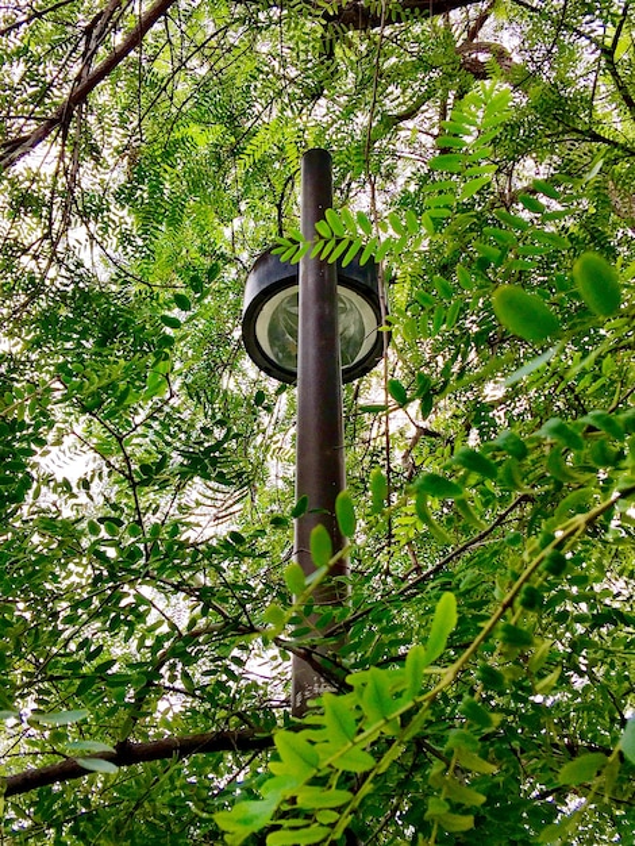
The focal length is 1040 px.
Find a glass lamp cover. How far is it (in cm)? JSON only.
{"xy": [289, 329], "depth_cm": 360.2}
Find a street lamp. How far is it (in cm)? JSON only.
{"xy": [315, 357], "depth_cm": 297.3}
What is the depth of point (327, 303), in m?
3.062
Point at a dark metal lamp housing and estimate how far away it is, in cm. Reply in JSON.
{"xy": [284, 318], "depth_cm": 356.3}
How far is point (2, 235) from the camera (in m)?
3.814
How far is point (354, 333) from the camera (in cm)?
356.3
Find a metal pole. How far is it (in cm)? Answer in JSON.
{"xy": [316, 410], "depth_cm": 287.2}
